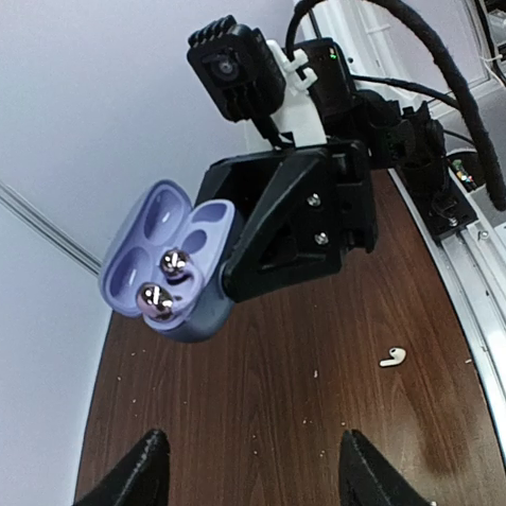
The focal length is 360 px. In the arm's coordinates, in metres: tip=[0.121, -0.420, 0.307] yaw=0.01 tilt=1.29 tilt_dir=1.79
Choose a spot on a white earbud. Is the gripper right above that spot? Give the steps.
White earbud: pixel (397, 353)
Where the gripper would land: (435, 498)
Gap right in the picture: about -0.004 m
Gap up in the picture: about 0.164 m
Picture right, in the arm's axes = (cos(yaw), sin(yaw)) = (cos(0.01), sin(0.01)) = (1.000, 0.010)
Picture up, in the arm's axes = (-sin(yaw), cos(yaw)) = (-0.010, 1.000)
Move = gap right * picture right + gap up * picture up = -0.004 * (1.000, 0.010) + 0.164 * (-0.010, 1.000) = (-0.006, 0.164) m
Target = tip + move = (0.121, -0.420) + (-0.006, 0.164) = (0.115, -0.256) m
Distance to move = sqrt((-0.006)^2 + 0.164^2) = 0.164 m
Lined up (within 0.02 m)? 0.164 >= 0.02, so no
